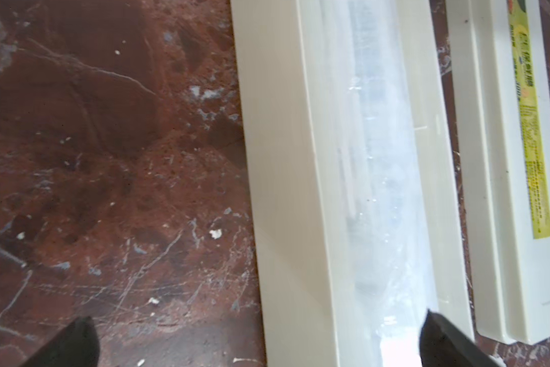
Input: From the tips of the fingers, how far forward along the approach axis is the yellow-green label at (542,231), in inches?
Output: 5.6
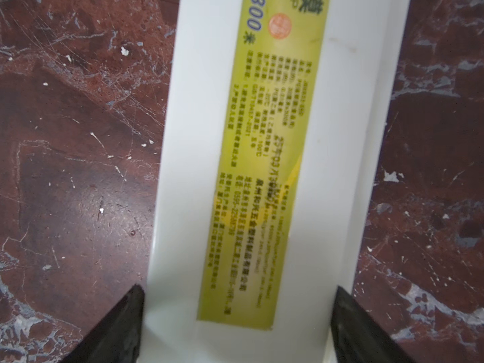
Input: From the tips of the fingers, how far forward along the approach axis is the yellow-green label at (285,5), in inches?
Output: 1.2
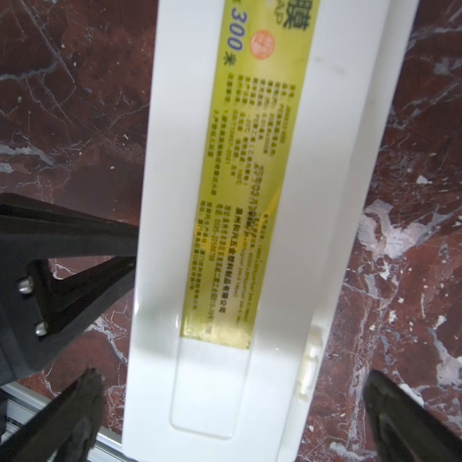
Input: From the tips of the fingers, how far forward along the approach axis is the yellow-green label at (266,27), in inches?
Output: 1.5
